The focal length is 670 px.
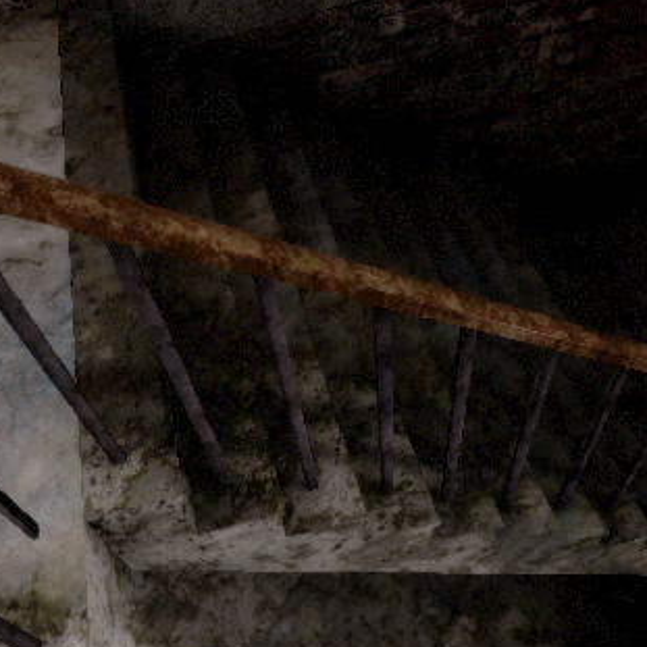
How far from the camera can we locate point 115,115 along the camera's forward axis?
93.1 inches

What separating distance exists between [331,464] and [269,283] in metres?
0.76

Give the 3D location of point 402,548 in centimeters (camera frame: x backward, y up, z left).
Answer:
(-187, -66, -23)

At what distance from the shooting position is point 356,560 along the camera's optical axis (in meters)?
1.86

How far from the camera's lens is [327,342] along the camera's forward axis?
226 cm

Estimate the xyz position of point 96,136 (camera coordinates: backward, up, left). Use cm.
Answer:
(-230, 58, 75)

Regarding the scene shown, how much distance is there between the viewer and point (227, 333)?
1.94 m

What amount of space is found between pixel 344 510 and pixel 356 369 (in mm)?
593

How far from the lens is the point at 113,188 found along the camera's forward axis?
2108mm

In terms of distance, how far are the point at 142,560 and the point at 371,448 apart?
75cm

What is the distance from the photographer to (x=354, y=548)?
1791 mm

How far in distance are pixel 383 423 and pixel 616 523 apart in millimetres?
1257

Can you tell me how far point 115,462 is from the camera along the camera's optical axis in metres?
1.43

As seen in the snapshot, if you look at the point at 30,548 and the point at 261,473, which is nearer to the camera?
the point at 30,548

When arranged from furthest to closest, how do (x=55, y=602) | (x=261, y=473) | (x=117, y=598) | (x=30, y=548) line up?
(x=261, y=473) > (x=117, y=598) > (x=30, y=548) > (x=55, y=602)

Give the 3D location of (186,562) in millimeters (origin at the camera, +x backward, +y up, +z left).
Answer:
(-1616, -621, 357)

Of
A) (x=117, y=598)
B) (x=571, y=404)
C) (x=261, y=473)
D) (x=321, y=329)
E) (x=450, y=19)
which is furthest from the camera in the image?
(x=450, y=19)

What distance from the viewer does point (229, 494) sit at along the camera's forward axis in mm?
1586

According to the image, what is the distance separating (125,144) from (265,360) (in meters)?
0.84

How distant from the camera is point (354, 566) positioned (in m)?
1.89

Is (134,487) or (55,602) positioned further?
(134,487)

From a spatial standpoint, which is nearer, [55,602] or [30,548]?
[55,602]

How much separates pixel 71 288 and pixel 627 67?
10.8 feet
